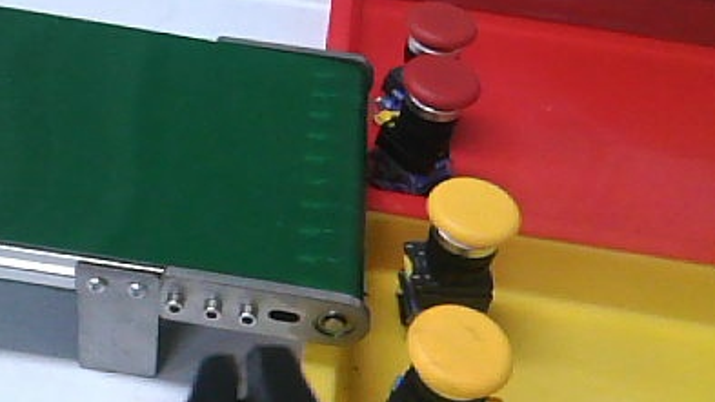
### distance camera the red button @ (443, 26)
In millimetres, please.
461 mm

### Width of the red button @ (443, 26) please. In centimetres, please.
3.5 cm

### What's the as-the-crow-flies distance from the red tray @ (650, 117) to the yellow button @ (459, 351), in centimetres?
29.9 cm

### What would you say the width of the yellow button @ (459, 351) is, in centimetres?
3.6 cm

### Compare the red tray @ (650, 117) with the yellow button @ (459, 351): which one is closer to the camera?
the yellow button

